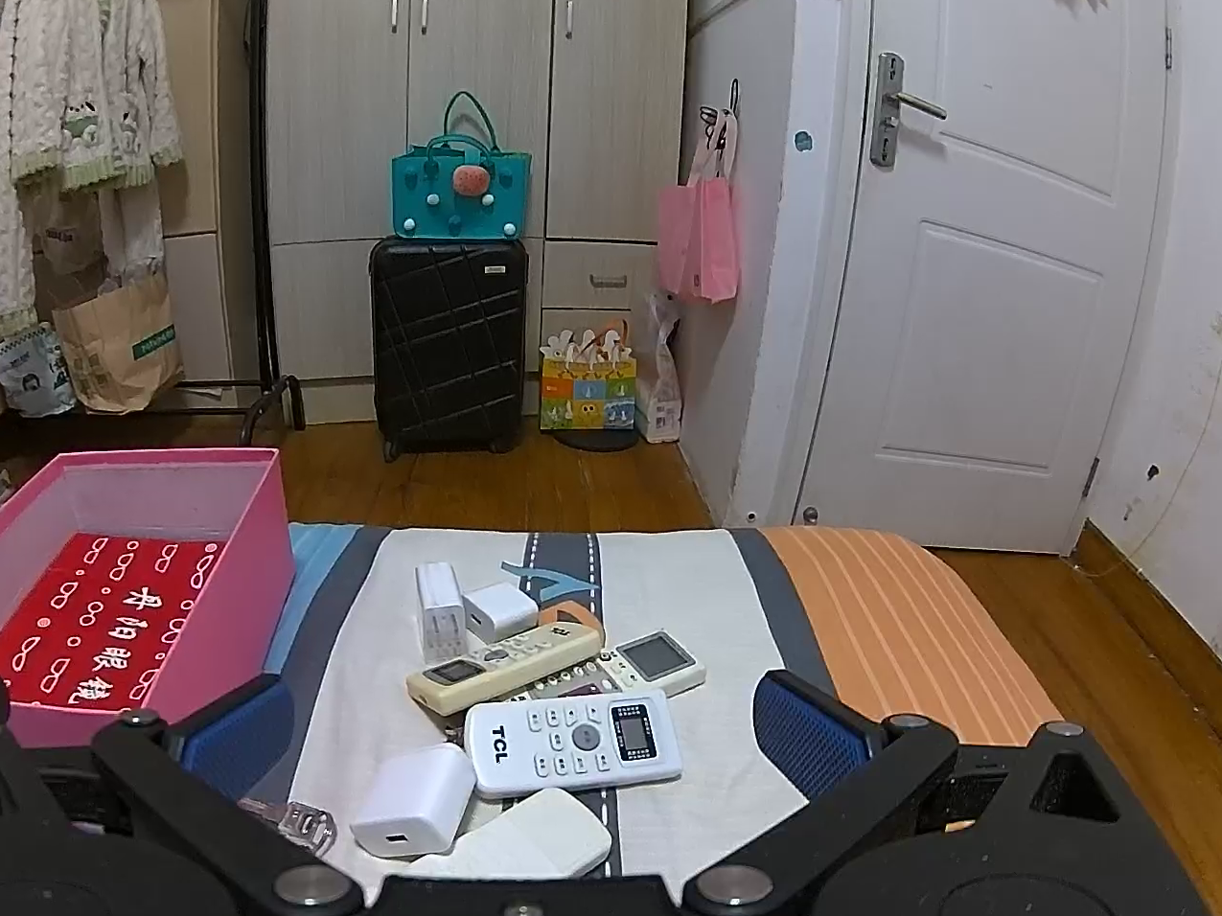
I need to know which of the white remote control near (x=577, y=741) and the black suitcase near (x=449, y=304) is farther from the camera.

black suitcase

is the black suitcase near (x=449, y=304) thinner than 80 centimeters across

yes

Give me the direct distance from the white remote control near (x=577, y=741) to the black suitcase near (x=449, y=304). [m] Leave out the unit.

1.357

